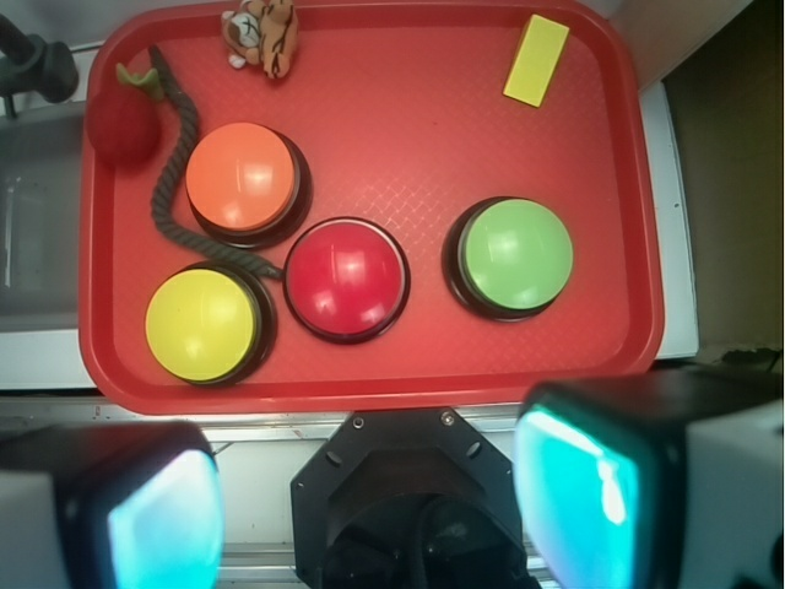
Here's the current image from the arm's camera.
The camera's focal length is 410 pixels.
To stack the yellow button at (x=202, y=324) on top of the green button at (x=513, y=257), which way across the picture must the yellow button at (x=202, y=324) be moved, left or right?
Right.
If you scanned the image starting at its left edge, which would you reach last, the red button at (x=346, y=276) or the yellow button at (x=202, y=324)?
The red button.
Suppose a toy car drives from the green button at (x=513, y=257) straight to the photo's left side. Does it have to cross the middle of the photo?
Yes.
If the image were rotated by two quarter turns, would the orange button at (x=243, y=180) sit on the right or left?
Right.
